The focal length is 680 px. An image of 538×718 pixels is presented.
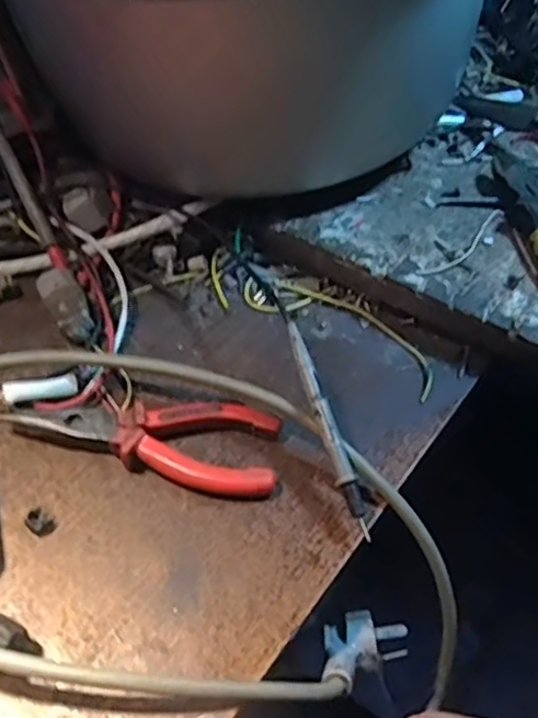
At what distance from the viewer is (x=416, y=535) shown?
352 millimetres

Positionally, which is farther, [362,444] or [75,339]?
[75,339]

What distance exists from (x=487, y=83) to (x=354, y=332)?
282 mm

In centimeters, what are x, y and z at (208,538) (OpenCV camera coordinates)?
(-3.0, 9.2, 34.2)

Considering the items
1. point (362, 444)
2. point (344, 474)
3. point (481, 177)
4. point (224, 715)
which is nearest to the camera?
point (224, 715)

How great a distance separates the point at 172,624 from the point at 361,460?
12.5cm

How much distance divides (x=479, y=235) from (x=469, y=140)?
0.390 ft

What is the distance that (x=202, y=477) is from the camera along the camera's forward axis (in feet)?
1.169

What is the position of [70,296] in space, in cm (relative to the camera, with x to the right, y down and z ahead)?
(-11.8, -3.6, 42.9)

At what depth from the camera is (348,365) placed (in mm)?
425

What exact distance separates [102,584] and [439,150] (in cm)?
39.1

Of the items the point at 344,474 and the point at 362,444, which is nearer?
the point at 344,474

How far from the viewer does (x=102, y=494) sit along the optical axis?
361 millimetres

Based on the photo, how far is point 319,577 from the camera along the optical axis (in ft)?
1.077

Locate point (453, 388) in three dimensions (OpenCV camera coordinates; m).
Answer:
(0.113, 0.018, 0.406)

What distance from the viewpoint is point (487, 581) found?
109.1 cm

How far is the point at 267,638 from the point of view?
1.008ft

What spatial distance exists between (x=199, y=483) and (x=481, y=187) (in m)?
0.300

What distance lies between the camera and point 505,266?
433mm

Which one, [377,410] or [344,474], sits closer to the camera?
[344,474]

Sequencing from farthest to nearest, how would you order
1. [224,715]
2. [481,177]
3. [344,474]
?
[481,177] > [344,474] > [224,715]

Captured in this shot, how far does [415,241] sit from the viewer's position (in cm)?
45.3

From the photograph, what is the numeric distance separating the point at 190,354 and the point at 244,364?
36mm
